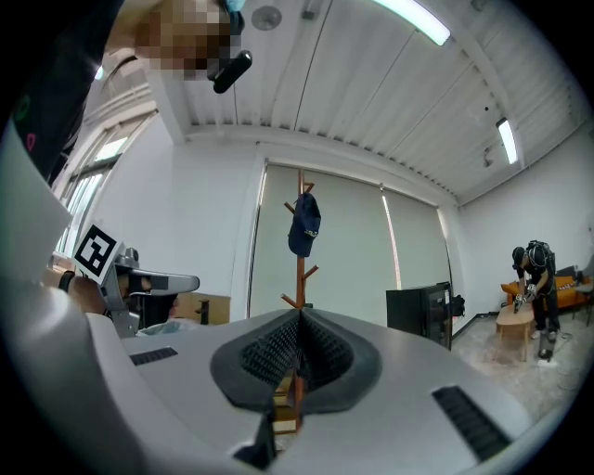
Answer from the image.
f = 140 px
[request] Range to the stand at pixel (300, 261)?
[reply] 2.0 feet
[request] Please tell me the depth of the spot at pixel (239, 122) as seen from the camera.
[reply] 4.7 feet
[request] Give me the range from the camera to the spot at pixel (251, 247).
[reply] 4.4 feet
[request] Based on this photo, what's the distance between the spot at pixel (231, 240) and the stand at pixel (300, 261)?
[reply] 2.8 feet
